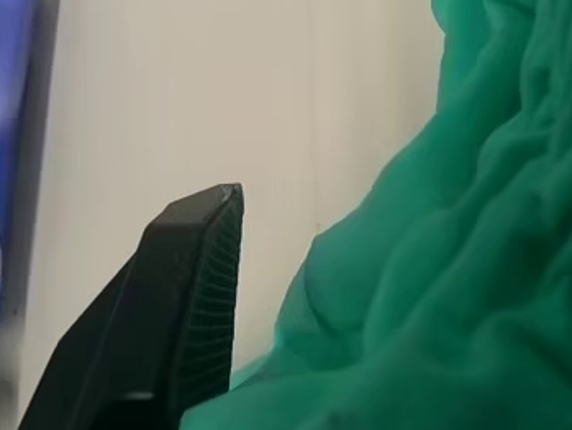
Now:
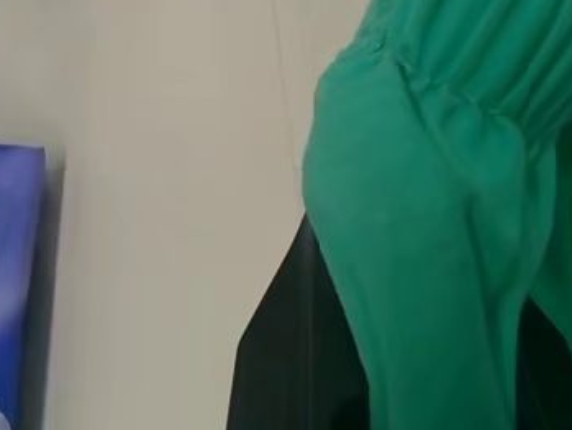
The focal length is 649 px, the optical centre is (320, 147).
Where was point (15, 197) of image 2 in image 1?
[5, 2]
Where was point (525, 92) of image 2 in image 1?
moved
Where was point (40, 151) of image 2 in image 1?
out of view
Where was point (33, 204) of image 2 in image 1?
[25, 12]
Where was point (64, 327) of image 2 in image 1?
[56, 144]
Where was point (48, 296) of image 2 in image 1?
[41, 112]
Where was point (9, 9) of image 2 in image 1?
out of view
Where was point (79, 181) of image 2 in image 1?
out of view
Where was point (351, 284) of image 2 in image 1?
moved
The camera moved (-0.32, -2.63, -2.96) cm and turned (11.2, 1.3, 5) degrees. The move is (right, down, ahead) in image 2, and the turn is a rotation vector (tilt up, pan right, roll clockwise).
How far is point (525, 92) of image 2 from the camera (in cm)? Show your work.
Match in image 1: it moved, so can't triangulate
Depth by eye ≈ 6.9 cm
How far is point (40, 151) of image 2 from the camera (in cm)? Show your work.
Match in image 1: out of view, so can't triangulate
Depth by eye ≈ 44.2 cm
